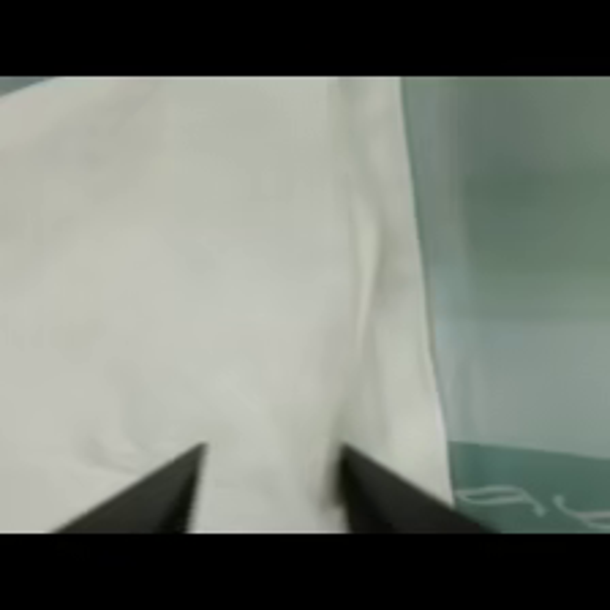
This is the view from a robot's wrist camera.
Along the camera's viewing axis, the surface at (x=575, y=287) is 16.7 cm out.
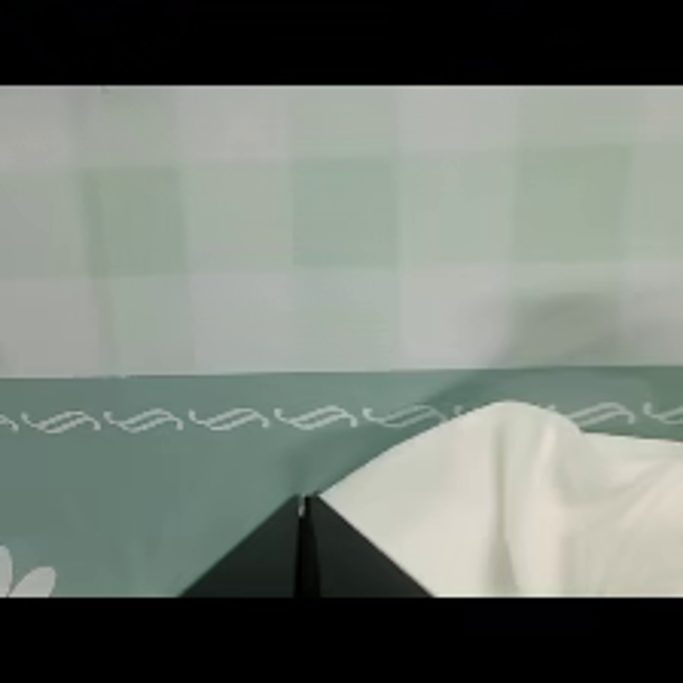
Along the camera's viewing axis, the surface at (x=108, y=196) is 27.0 cm out.
